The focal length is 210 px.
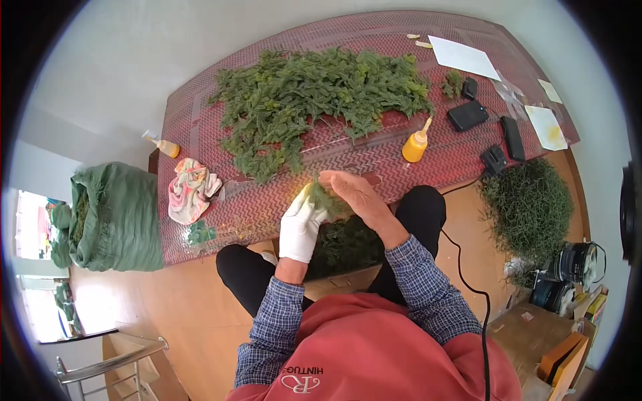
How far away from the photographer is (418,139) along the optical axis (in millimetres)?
411

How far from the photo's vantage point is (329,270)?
0.736m

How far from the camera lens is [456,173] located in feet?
1.592

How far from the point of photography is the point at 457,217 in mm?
913

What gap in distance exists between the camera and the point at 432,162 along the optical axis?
501 mm

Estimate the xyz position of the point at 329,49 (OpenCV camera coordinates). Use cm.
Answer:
(1.8, -46.9, 45.4)

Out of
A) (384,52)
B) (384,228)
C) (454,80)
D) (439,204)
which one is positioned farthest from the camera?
(384,52)

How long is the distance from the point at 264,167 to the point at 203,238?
1.055 feet

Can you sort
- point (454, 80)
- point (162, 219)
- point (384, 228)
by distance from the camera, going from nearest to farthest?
point (384, 228) < point (454, 80) < point (162, 219)

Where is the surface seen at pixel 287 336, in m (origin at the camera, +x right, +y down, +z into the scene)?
(-0.072, 0.247, 0.350)

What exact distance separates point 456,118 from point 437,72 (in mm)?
223

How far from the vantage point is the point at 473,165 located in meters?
0.482

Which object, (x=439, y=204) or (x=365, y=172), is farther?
(x=365, y=172)

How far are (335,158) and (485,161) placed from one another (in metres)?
0.459

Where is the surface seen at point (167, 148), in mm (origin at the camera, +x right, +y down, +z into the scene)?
(-629, -260, 620)

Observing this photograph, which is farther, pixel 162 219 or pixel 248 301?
pixel 162 219

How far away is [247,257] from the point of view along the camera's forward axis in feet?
1.786

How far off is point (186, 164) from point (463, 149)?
36.50 inches

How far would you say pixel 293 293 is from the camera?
36.0 centimetres

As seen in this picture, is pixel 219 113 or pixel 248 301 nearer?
pixel 248 301

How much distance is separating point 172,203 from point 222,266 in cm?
37.2

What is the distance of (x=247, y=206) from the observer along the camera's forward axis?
57.2 centimetres

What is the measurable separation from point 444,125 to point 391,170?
245 millimetres
